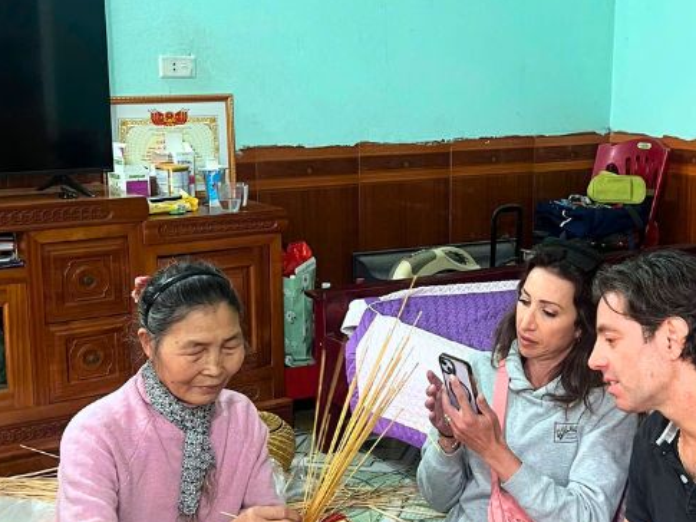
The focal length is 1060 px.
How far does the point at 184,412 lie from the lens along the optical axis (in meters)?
1.83

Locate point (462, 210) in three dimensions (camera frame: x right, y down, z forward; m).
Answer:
(0.53, -0.24, 4.84)

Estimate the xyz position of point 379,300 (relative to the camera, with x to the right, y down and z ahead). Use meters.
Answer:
(0.11, 0.14, 3.64)

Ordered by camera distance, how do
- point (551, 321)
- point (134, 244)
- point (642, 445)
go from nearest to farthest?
point (642, 445)
point (551, 321)
point (134, 244)

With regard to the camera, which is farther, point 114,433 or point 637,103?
point 637,103

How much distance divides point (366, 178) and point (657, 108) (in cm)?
145

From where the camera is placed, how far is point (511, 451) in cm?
208

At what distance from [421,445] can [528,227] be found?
1939 mm

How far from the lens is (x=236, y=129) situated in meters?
4.25

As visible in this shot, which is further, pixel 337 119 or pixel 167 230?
pixel 337 119

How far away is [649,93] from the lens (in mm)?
4898

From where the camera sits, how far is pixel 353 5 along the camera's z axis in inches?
174

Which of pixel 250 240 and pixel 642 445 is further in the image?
pixel 250 240

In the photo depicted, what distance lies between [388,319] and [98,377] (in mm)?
1030

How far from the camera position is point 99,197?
143 inches

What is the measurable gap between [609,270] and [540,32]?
3386 mm

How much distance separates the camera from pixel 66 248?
11.7ft

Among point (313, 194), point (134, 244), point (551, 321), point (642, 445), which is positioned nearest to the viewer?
point (642, 445)

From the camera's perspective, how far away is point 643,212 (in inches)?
185

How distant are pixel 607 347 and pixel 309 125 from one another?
287 cm

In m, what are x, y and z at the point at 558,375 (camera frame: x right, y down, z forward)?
(0.44, 0.24, 2.16)

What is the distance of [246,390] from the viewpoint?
3.94m

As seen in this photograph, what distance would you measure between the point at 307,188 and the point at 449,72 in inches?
33.9
